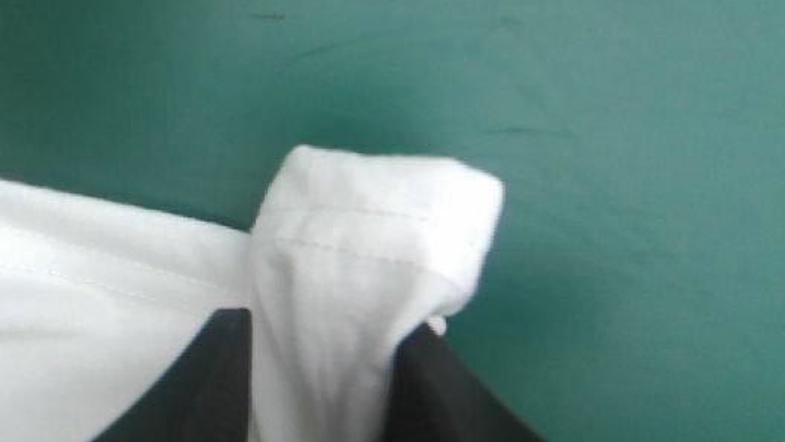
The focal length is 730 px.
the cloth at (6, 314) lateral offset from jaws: Left by 6.3 centimeters.
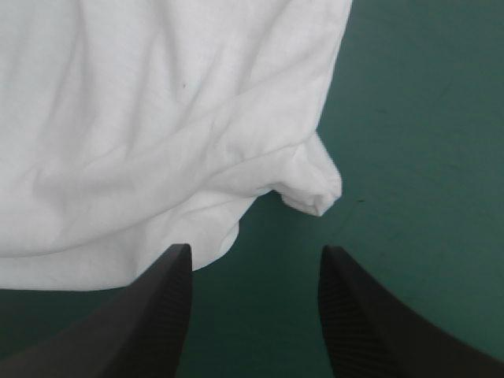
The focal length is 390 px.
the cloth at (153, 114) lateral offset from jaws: Left by 5.9 centimeters.
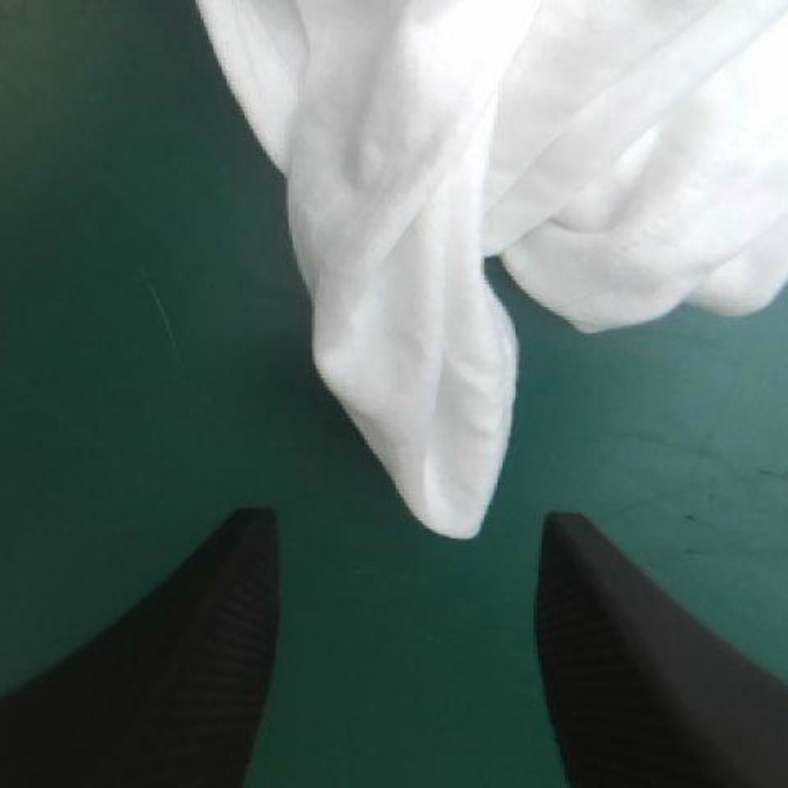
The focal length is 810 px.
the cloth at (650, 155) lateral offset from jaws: Right by 4.9 centimeters.
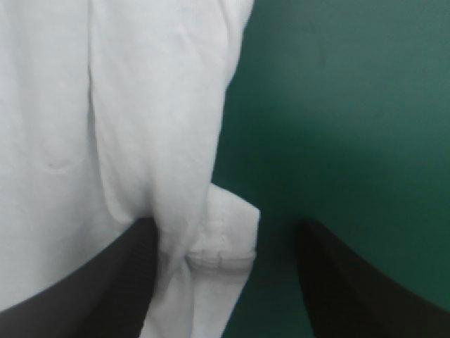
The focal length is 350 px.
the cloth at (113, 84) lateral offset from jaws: Left by 3.4 centimeters.
